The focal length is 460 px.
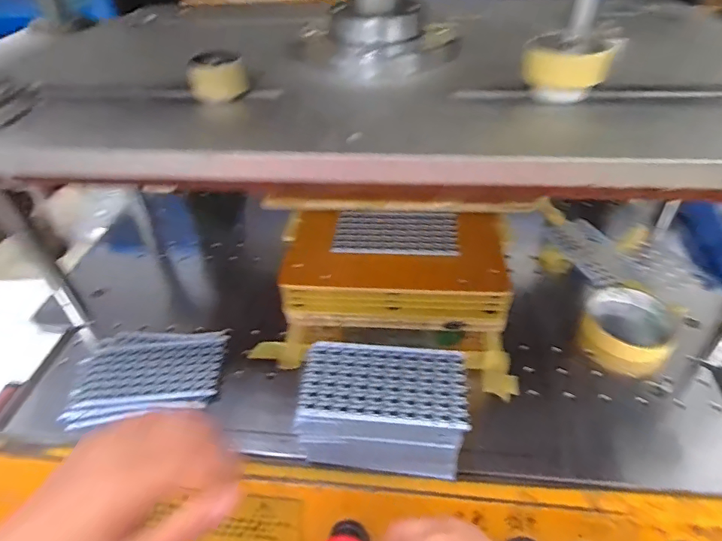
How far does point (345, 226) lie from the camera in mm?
446

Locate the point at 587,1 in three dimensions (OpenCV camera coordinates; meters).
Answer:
(0.170, -0.203, 0.349)

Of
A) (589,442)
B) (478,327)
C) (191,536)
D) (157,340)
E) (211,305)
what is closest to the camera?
(191,536)

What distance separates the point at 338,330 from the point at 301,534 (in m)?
0.18

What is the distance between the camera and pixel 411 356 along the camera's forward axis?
0.35 meters

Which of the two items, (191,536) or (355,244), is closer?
(191,536)

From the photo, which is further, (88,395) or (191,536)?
(88,395)

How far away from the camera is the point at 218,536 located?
372mm

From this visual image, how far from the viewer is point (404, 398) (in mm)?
326

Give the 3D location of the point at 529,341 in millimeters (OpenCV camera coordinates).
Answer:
(165, 70, 455)

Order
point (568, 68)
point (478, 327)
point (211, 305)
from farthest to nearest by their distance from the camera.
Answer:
point (211, 305) → point (478, 327) → point (568, 68)

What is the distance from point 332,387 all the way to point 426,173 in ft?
0.55

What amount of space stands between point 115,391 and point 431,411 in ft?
0.94

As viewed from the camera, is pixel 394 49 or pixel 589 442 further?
pixel 589 442

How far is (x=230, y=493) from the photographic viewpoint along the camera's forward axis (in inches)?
9.59

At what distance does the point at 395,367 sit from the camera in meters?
0.35

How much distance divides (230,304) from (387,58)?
57.8cm

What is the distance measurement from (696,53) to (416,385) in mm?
342

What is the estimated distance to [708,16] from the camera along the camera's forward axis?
0.43 m

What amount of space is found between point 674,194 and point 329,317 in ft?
0.91

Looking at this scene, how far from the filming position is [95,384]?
426 millimetres

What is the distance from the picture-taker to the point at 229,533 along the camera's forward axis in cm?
37.2

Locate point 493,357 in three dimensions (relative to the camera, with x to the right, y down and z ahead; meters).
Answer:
(0.125, 0.082, 0.438)
